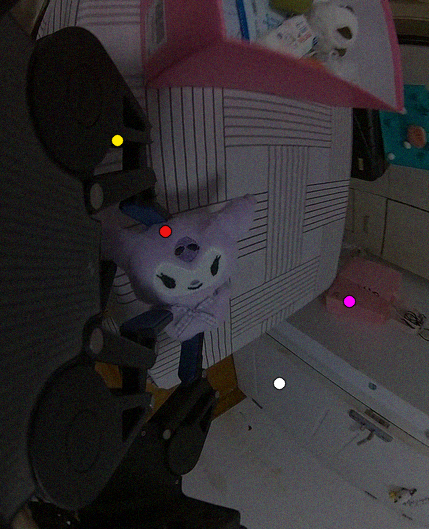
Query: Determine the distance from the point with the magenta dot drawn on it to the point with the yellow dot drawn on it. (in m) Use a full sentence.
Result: From the point with the magenta dot drawn on it to the point with the yellow dot drawn on it it is 0.953 meters.
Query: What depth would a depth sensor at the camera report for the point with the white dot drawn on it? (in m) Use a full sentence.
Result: From the viewpoint of this photo, the point with the white dot drawn on it is 1.131 meters away.
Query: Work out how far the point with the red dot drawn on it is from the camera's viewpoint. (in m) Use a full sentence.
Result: Looking through the camera, the point with the red dot drawn on it is about 0.142 meters away.
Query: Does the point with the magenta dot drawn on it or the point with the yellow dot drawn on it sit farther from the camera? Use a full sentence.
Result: Of the point with the magenta dot drawn on it and the point with the yellow dot drawn on it, the one farther from the camera is the point with the magenta dot drawn on it.
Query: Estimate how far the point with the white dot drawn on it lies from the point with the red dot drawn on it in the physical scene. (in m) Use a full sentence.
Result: The distance separating the point with the red dot drawn on it and the point with the white dot drawn on it is roughly 1.200 meters.
